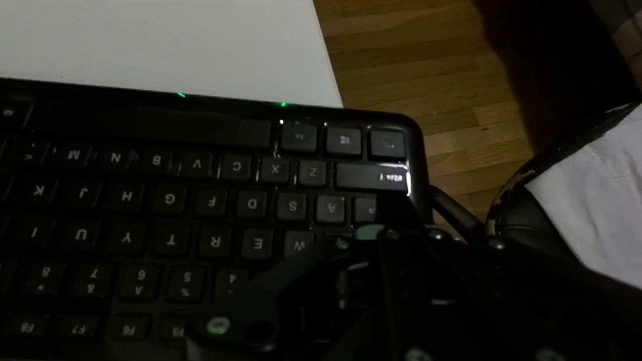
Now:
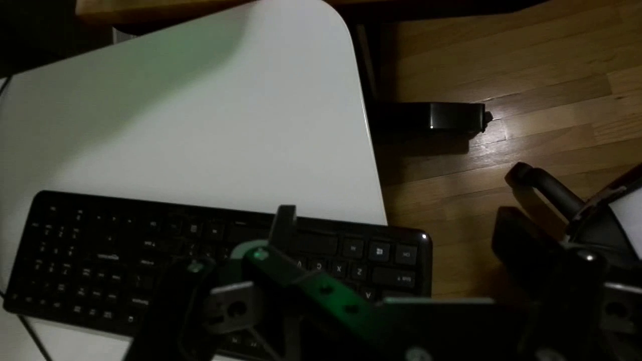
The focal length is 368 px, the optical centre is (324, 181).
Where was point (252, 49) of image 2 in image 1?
out of view
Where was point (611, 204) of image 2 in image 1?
[526, 185]
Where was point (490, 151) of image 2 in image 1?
hidden
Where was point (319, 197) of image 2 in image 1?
[234, 78]
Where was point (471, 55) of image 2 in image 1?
[360, 83]
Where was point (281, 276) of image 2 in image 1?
on the gripper
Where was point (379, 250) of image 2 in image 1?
[344, 140]
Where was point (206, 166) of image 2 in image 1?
[12, 23]
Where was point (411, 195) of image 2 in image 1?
hidden
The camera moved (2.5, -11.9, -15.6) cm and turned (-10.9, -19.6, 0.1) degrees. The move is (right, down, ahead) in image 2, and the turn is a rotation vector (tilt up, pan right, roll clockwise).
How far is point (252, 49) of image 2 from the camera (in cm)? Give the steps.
Match in image 1: out of view, so can't triangulate
Depth by eye ≈ 40.4 cm
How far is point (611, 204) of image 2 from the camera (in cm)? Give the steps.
Match in image 1: (526, 185)
Lens distortion: small
Without the rotation = (526, 185) rotated by (10.9, 19.6, -0.1) degrees = (745, 103)
Shift in x = 745 − 611 = 134 px
Pixels from centre = 745 − 324 = 421 px
Depth = (focal length × move right − pixels from centre × move ahead) / shift = (368 × 2.5 − 421 × (-15.6)) / 134 = (920 − (-6567.6)) / 134 = 7487.6 / 134 = 55.9 cm
